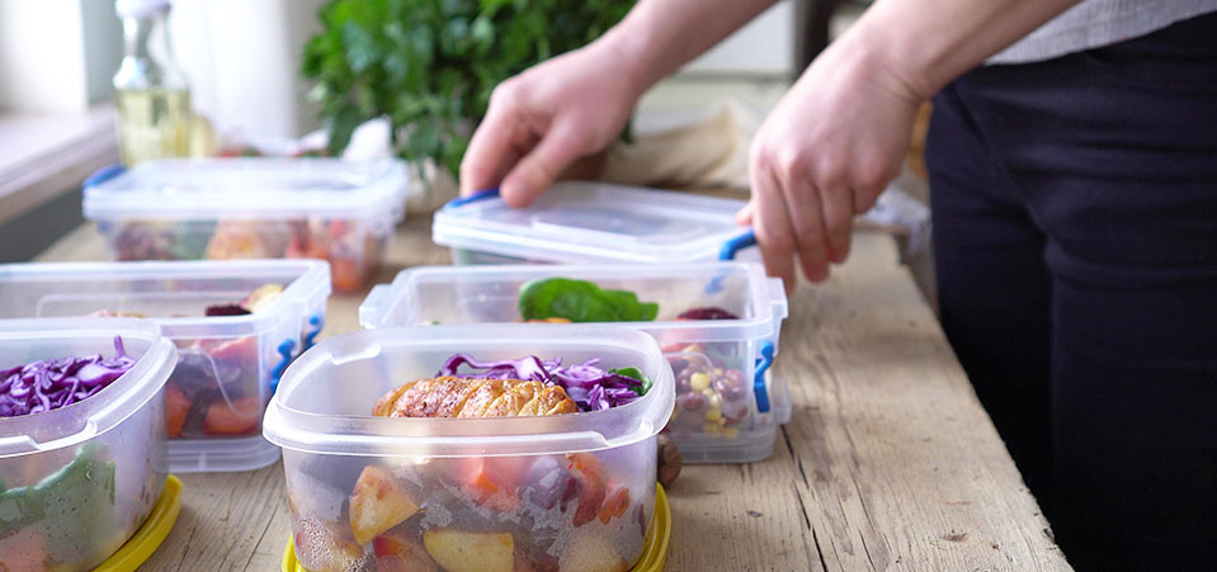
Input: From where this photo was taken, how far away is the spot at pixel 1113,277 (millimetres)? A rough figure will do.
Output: 838 millimeters
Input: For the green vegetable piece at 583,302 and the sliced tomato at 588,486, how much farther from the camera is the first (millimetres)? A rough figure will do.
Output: 185 millimeters
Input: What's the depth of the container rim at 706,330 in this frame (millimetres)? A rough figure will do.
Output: 748 millimeters
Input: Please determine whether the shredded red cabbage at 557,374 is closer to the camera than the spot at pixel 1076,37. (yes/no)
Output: Yes
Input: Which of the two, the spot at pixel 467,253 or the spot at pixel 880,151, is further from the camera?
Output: The spot at pixel 467,253
